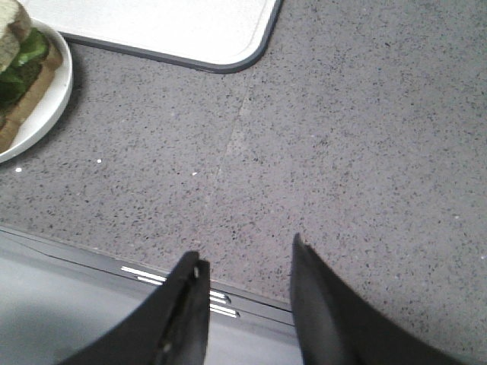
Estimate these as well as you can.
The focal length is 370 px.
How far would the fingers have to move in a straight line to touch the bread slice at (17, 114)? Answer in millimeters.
323
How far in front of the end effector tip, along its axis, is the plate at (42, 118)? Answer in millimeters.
252
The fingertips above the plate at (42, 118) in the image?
no
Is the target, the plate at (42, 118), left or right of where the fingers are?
left
